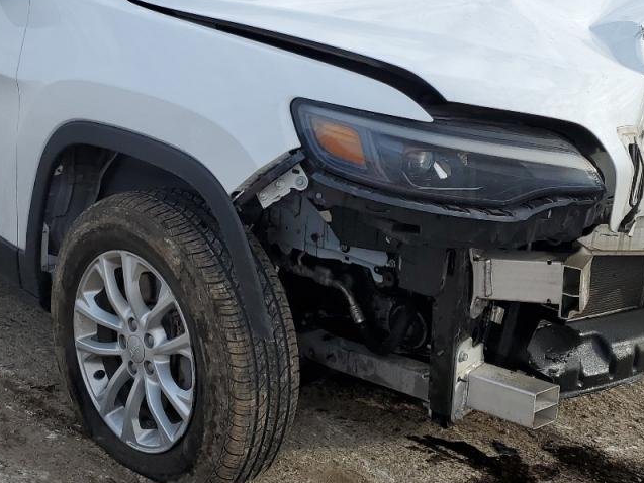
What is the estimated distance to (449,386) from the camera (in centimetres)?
260

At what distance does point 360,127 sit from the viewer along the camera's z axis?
2.29 meters

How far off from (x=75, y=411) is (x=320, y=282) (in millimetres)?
938

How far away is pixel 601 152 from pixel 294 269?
838 millimetres

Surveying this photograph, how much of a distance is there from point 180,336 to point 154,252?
0.24m

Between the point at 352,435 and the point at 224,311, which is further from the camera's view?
the point at 352,435

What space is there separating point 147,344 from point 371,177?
869 millimetres

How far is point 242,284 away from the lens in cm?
250

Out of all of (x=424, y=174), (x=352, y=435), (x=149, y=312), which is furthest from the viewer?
(x=352, y=435)

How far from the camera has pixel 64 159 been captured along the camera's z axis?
2951 millimetres

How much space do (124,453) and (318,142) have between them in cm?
113

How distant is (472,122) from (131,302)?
1051mm

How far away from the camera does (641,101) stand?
2550mm

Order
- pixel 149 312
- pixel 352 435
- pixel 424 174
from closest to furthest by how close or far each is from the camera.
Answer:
pixel 424 174
pixel 149 312
pixel 352 435

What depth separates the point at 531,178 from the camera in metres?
2.29

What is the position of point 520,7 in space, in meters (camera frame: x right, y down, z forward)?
(0.52, -0.62, 2.74)

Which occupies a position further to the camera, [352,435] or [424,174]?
[352,435]

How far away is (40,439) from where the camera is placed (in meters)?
3.07

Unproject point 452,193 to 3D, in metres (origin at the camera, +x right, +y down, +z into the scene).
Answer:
(0.28, -0.11, 2.26)

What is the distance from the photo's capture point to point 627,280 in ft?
9.88

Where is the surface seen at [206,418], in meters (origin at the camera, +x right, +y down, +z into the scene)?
(-0.29, 0.45, 2.61)

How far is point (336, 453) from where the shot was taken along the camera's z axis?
316 cm

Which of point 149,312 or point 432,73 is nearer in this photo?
point 432,73
